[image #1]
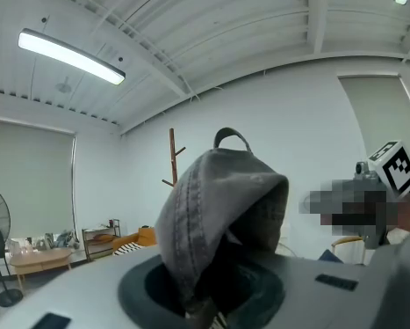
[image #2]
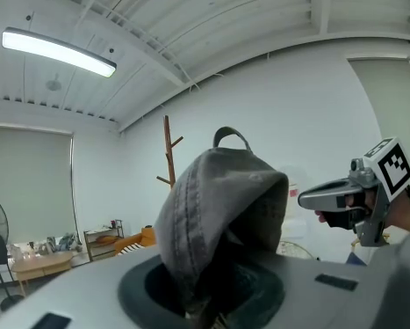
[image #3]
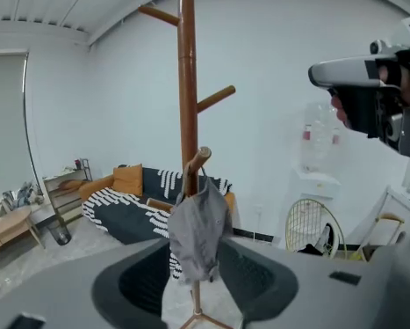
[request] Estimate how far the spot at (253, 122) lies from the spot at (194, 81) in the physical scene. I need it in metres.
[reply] 0.92m
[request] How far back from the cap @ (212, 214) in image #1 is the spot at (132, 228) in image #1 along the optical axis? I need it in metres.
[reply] 2.24m
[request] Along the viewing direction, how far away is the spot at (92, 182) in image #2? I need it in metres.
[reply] 1.98m
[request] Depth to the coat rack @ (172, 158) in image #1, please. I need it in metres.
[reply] 0.89m
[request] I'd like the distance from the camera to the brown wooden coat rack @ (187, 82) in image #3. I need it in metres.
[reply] 0.21m
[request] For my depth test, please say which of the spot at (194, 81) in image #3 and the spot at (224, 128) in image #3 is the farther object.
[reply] the spot at (224, 128) in image #3
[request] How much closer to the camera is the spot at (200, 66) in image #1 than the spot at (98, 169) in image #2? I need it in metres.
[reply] 0.52m
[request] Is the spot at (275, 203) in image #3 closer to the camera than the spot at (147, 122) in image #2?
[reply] yes
